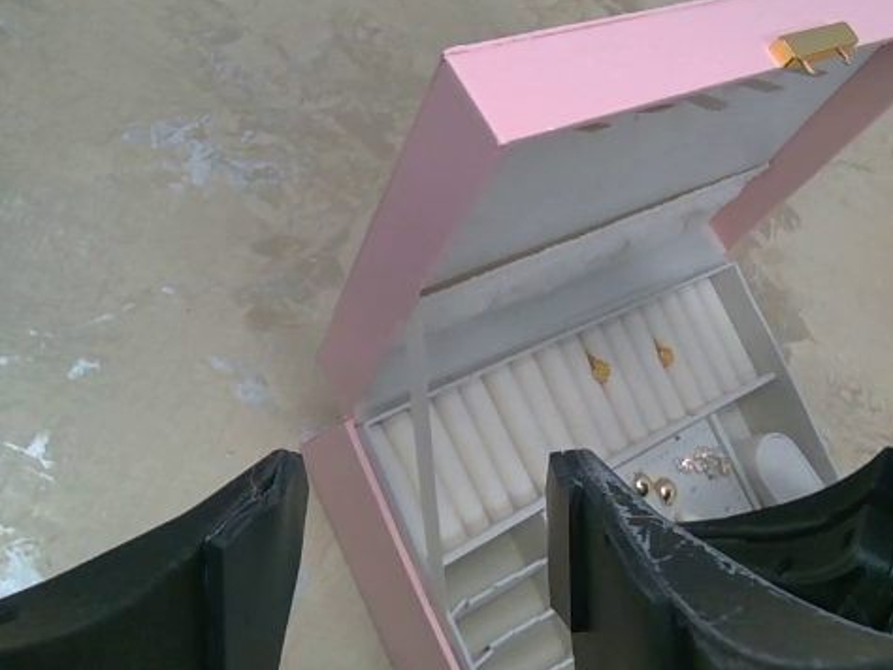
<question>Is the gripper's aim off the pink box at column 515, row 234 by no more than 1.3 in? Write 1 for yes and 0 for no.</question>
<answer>0</answer>
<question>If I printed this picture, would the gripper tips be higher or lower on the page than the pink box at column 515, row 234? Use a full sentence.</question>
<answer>In the picture, the gripper tips appear lower than the pink box at column 515, row 234.</answer>
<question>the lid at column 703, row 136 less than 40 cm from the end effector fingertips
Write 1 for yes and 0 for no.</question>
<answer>1</answer>
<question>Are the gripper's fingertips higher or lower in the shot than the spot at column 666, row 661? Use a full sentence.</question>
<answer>In the shot, the gripper's fingertips appear higher than the spot at column 666, row 661.</answer>
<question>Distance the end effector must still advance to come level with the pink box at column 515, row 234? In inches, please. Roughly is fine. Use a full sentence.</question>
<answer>To be level with the pink box at column 515, row 234, the gripper must still advance 5 in.</answer>
